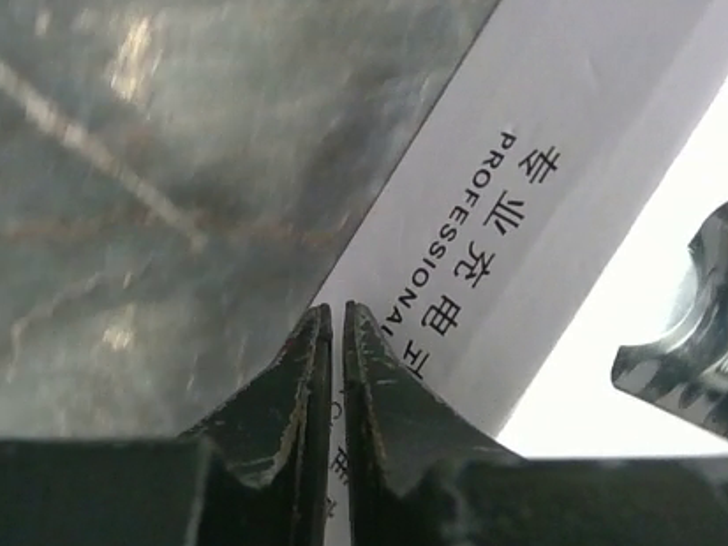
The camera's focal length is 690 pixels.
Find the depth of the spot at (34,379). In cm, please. 13.8 centimetres
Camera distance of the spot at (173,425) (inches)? 6.4 inches
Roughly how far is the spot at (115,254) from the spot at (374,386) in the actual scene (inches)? 2.6 inches
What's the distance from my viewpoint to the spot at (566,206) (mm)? 130 millimetres
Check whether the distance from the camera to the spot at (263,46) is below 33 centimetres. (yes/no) yes
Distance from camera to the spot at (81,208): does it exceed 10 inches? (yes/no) no
